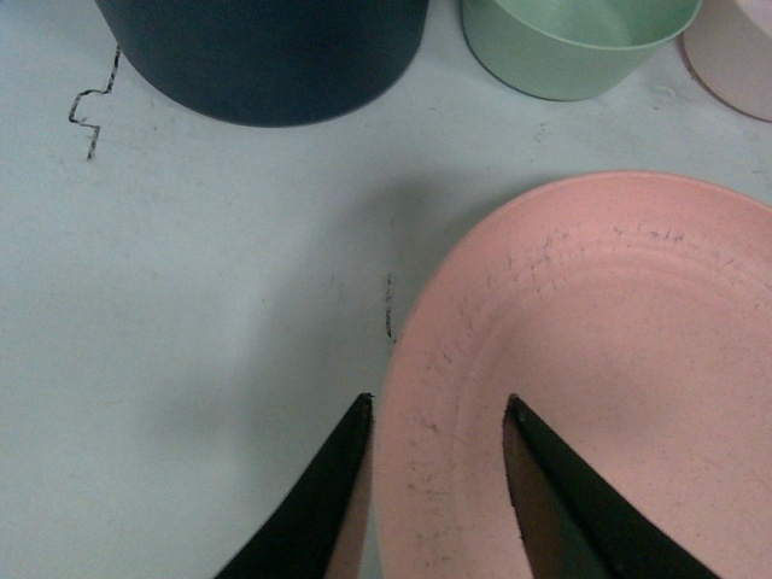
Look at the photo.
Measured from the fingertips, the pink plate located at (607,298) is 5.3 in away.
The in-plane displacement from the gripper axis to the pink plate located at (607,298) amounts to 3.4 in right and 1.3 in down.
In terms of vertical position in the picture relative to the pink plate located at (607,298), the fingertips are further down.
